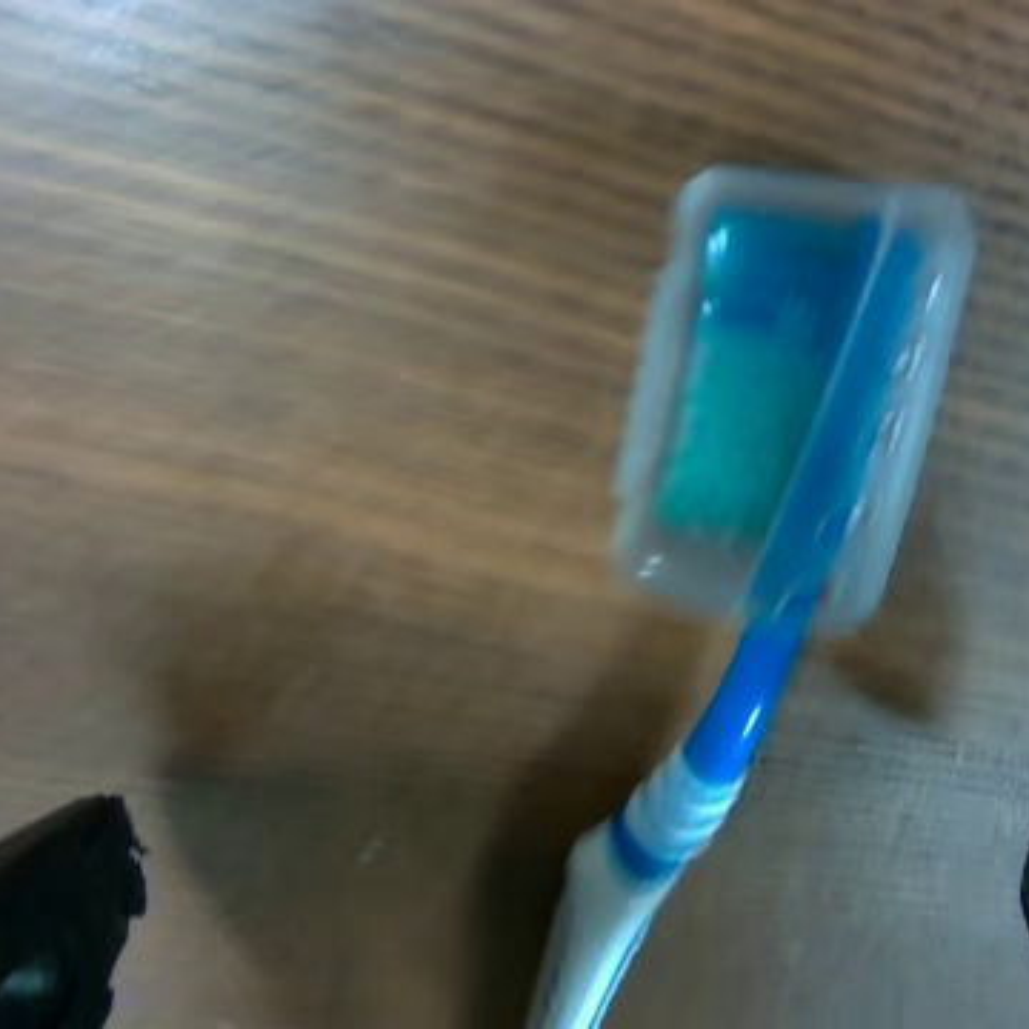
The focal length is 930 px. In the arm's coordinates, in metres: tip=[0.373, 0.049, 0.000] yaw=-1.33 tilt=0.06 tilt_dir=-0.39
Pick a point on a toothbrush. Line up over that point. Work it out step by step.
Toothbrush: at (630, 856)
Spot straight below the gripper: (572, 765)
Gap right in the picture ≈ 0.006 m
Gap up in the picture ≈ -0.008 m
Picture right, in the arm's axes = (cos(yaw), sin(yaw)) = (cos(-1.33), sin(-1.33)) = (0.238, -0.971)
Picture up, in the arm's axes = (-sin(yaw), cos(yaw)) = (0.971, 0.238)
Move = gap right × picture right + gap up × picture up = 0.006 × (0.238, -0.971) + (-0.008) × (0.971, 0.238) = (-0.006, -0.008) m
New position = tip + move = (0.373, 0.049) + (-0.006, -0.008) = (0.367, 0.041) m
Distance to move = √((-0.006)² + (-0.008)²) = 0.010 m
Lined up already (within 0.02 m)? 0.010 < 0.02, so yes
